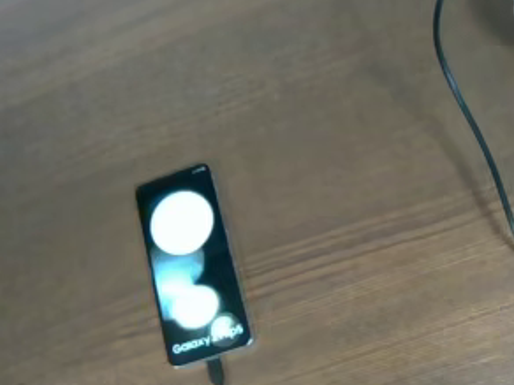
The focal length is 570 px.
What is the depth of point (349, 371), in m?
0.435
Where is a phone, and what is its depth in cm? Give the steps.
Pixel: (203, 317)
Endpoints: (152, 274), (231, 254)
Apparent span = √((231 − 152)² + (274 − 254)²) = 81 px
Real span ≈ 6.9 cm
Depth = focal length × real span / apparent span = 570 × 6.9 / 81 = 48.6 cm
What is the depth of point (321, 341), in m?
0.445
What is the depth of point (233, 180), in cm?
49.8
